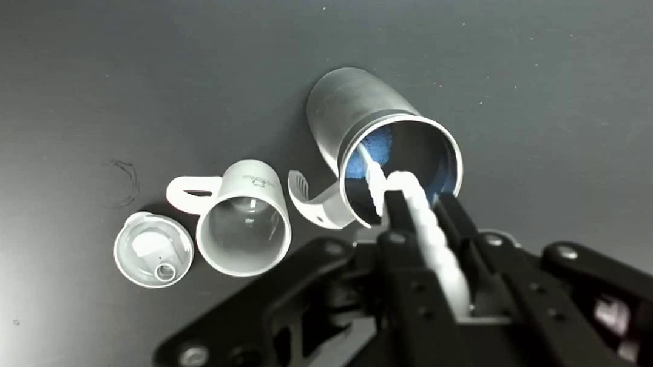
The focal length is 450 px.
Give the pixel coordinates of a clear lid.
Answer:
[154, 249]

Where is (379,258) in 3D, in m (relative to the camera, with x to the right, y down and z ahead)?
(0.014, 0.020, 0.120)

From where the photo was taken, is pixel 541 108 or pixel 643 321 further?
pixel 541 108

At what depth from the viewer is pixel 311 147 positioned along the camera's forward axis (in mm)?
525

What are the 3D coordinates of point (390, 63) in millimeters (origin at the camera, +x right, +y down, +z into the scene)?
(73, -137, 501)

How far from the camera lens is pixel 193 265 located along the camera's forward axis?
560 mm

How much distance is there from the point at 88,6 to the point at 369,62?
11.51 inches

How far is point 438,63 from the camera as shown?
50.7cm

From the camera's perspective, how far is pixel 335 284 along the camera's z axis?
115mm

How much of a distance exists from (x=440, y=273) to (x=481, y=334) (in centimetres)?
3.7

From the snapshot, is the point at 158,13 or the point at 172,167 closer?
the point at 158,13

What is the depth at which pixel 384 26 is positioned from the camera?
48.6cm

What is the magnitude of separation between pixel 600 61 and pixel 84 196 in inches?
24.78

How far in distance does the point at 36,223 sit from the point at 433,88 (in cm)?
48.1

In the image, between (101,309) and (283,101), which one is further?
(101,309)

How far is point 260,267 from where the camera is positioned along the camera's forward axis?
448 millimetres

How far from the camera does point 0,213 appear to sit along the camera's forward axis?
51.1cm

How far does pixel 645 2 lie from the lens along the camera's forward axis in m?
0.510
